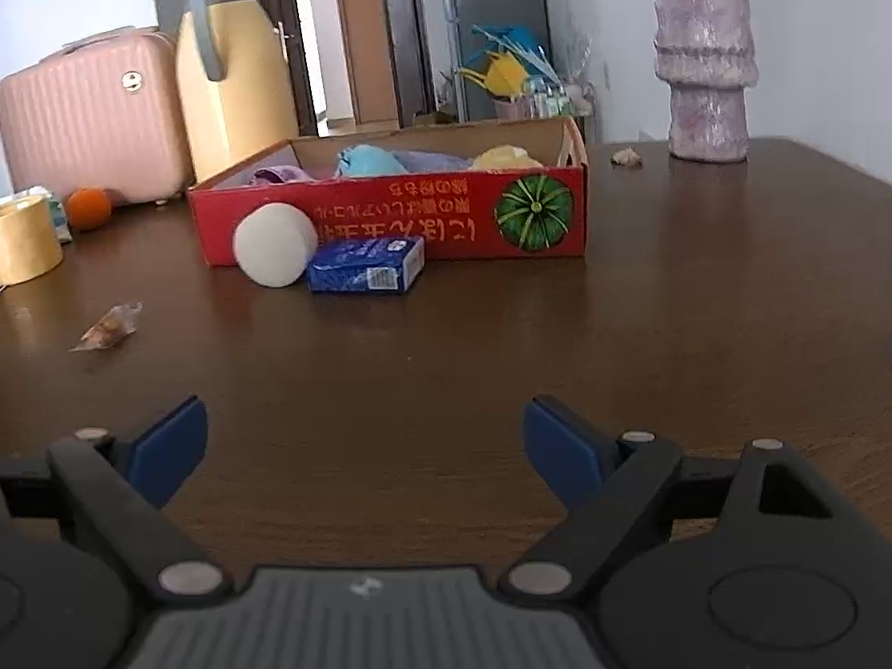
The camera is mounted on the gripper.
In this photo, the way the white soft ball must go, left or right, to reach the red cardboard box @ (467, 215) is right.
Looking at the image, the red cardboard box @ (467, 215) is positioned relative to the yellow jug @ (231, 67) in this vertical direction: down.
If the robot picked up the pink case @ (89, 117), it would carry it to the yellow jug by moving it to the right in the frame.
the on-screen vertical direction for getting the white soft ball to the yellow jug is up
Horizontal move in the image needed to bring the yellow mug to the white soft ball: right.
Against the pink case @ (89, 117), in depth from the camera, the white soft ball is closer.
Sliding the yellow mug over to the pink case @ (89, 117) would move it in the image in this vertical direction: up.
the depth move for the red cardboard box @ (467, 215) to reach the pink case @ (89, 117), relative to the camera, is farther
